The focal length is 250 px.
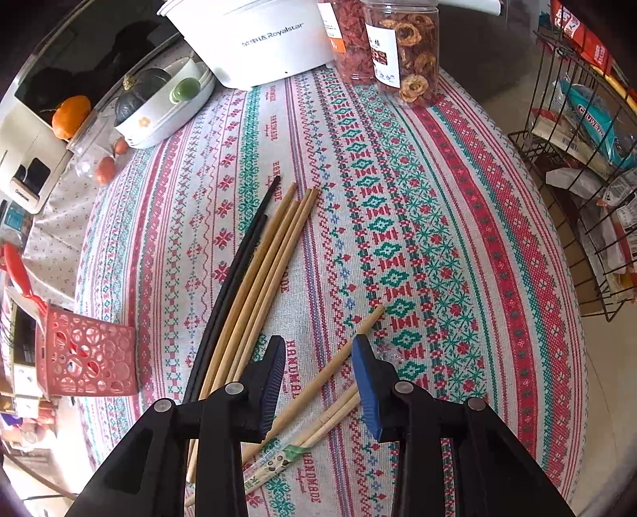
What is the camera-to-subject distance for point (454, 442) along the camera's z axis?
0.202 feet

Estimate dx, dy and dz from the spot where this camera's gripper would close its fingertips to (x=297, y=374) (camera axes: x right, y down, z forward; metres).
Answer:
(-0.015, 0.019, 0.007)

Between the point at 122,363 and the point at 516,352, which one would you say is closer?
the point at 516,352

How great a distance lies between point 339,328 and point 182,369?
0.13 m

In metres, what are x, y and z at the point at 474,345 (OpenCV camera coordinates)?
(0.085, 0.036, 0.113)

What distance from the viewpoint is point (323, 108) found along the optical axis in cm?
19.1

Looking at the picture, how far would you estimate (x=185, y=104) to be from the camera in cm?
21.9

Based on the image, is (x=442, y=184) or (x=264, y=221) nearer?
(x=442, y=184)

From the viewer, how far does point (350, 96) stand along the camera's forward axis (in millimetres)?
187

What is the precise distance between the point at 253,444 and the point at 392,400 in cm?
10.9

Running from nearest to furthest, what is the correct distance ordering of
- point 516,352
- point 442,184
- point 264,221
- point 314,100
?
point 516,352, point 442,184, point 264,221, point 314,100

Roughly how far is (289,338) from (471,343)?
10.6 cm

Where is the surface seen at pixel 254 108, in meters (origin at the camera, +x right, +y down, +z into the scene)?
(-0.074, -0.191, 0.218)

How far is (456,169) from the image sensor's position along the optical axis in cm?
14.3

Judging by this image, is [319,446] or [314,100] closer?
[319,446]

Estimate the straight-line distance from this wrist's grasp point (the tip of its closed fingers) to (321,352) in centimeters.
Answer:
1.0

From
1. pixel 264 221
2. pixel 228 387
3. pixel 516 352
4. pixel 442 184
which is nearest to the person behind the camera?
pixel 228 387

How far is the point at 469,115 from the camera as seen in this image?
151mm

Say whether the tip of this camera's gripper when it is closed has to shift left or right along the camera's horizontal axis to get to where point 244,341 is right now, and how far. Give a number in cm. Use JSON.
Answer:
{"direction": "left", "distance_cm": 4.9}

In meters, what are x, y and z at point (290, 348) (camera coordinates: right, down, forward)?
(-0.018, 0.041, 0.142)

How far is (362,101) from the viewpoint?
183 millimetres

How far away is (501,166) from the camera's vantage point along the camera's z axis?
0.432ft

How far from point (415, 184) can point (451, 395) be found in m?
0.13

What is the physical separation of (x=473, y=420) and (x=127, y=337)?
25.6cm

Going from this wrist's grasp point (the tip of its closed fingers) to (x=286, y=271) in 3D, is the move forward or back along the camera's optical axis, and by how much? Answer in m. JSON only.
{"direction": "forward", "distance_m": 0.028}

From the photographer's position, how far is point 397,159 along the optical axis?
0.516 ft

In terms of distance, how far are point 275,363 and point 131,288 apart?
0.20m
